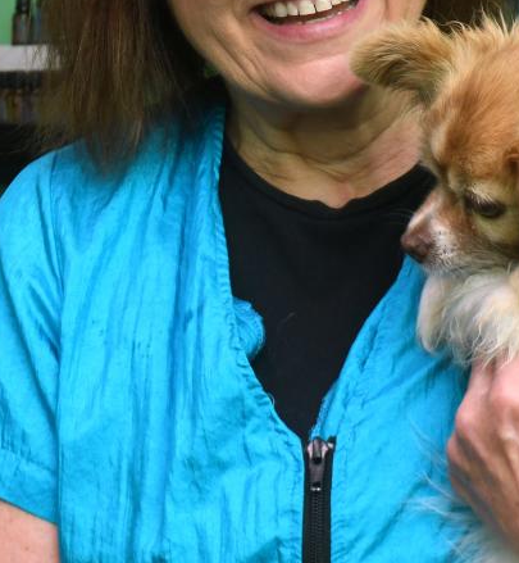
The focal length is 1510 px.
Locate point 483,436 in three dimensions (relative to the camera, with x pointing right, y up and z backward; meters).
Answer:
(0.20, -0.14, -1.37)

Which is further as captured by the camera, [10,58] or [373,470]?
[10,58]

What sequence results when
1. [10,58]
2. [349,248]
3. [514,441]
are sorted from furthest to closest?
[10,58], [349,248], [514,441]

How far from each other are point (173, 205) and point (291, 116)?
161mm

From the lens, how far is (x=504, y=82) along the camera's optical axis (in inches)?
54.8

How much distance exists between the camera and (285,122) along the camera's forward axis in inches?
65.2

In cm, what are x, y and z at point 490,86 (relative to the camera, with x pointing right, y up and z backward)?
(21, 18, -140)

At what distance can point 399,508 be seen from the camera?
145cm

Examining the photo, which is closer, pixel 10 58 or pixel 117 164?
pixel 117 164

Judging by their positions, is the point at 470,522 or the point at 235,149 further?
the point at 235,149

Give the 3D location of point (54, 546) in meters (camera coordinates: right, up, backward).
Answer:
(-0.21, -0.27, -1.56)

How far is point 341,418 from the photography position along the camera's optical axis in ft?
4.83

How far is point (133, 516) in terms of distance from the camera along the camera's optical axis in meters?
1.51

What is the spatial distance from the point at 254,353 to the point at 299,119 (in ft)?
0.90

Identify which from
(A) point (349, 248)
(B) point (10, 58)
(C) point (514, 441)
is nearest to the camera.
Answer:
(C) point (514, 441)

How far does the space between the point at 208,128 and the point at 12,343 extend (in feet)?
1.12

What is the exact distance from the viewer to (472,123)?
139 centimetres

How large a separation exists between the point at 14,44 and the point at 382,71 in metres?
2.25

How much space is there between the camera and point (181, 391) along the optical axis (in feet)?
5.00

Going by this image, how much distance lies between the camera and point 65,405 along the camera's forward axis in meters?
1.55

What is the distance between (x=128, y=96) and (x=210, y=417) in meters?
0.42

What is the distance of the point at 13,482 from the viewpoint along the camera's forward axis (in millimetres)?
1545

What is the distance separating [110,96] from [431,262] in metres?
0.48
